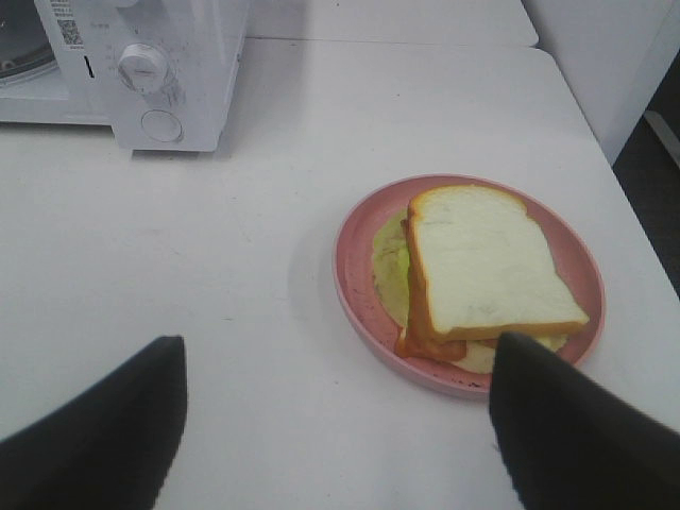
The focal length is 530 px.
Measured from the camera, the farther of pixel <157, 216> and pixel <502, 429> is pixel <157, 216>.
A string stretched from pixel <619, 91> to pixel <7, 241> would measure 59.3 centimetres.
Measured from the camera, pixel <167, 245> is 45.6 centimetres away.
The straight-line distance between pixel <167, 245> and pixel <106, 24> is 18.1 centimetres.
